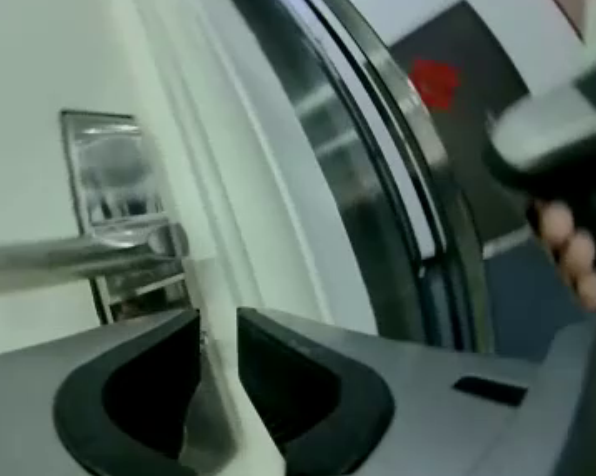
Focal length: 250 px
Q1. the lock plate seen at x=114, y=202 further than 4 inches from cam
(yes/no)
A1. Yes.

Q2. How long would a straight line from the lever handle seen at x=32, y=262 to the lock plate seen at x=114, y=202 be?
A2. 3.8 inches.

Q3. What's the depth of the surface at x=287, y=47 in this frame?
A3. 16.1 inches.

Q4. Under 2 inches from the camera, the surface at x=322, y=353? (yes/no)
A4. No.

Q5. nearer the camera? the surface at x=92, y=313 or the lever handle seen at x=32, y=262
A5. The lever handle seen at x=32, y=262.

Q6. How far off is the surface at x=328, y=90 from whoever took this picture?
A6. 16.1 inches.

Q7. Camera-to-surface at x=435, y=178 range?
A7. 16.1 inches.

